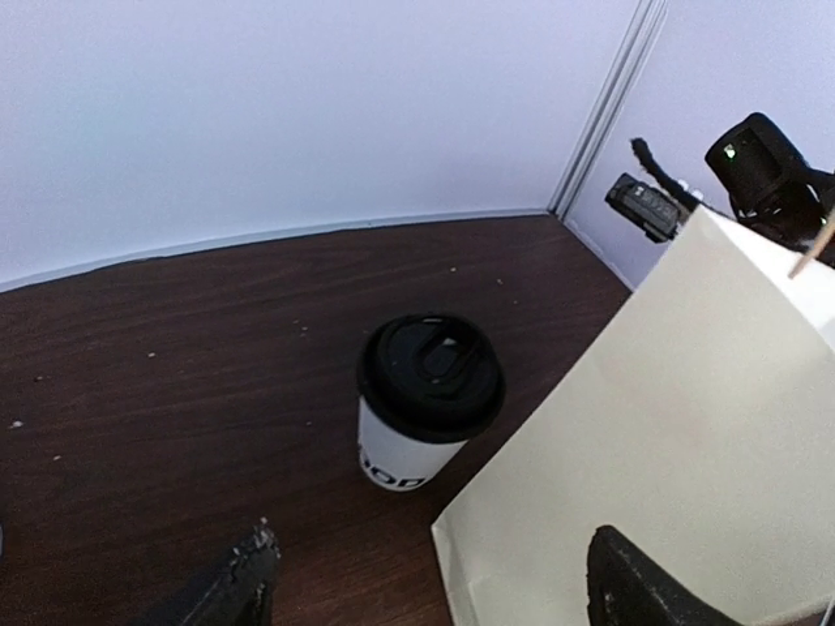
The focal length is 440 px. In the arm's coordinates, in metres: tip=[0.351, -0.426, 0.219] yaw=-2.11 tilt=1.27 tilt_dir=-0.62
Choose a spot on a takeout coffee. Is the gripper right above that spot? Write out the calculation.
Takeout coffee: at (432, 398)
Going straight down, the gripper lands: below the image
Error right in the image ~ 0.020 m
Error up in the image ~ 0.110 m
Image right, in the arm's axes = (cos(yaw), sin(yaw)) = (cos(-2.11), sin(-2.11)) = (-0.513, -0.858)
Image up, in the arm's axes = (-sin(yaw), cos(yaw)) = (0.858, -0.513)
Move = error right * image right + error up * image up = 0.020 * (-0.513, -0.858) + 0.110 * (0.858, -0.513) = (0.084, -0.074) m
Target = tip + move = (0.351, -0.426) + (0.084, -0.074) = (0.435, -0.500) m
Length of the move = sqrt(0.084**2 + (-0.074)**2) = 0.112 m
Lined up (within 0.02 m)? 0.112 >= 0.02, so no
